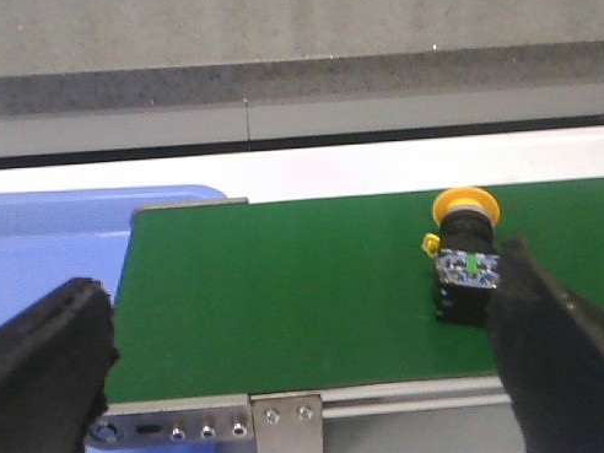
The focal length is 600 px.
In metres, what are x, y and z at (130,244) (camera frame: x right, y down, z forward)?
(-0.108, 0.011, 0.384)

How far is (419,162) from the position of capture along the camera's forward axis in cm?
56.7

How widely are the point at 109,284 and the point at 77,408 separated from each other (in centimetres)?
36.5

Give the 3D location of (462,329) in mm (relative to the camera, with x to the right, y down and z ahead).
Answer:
(84, 53, 322)

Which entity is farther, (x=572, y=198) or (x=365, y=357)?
(x=572, y=198)

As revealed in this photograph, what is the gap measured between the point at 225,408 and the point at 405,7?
1.570 feet

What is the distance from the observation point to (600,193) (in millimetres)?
406

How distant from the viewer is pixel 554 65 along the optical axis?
0.55 meters

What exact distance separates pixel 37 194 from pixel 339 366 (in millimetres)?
305

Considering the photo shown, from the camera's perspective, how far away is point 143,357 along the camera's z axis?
0.32 m

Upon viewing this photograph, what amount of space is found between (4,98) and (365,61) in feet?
1.06

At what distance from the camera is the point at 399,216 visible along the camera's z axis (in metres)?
0.40

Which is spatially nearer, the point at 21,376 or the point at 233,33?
the point at 21,376

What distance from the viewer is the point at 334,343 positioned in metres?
0.32

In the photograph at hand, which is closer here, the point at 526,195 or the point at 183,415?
the point at 183,415

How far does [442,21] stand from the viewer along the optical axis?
0.59 metres

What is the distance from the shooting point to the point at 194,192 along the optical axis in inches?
18.99

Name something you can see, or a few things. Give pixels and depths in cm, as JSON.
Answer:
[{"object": "blue tray", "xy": [7, 262], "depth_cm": 47.0}]
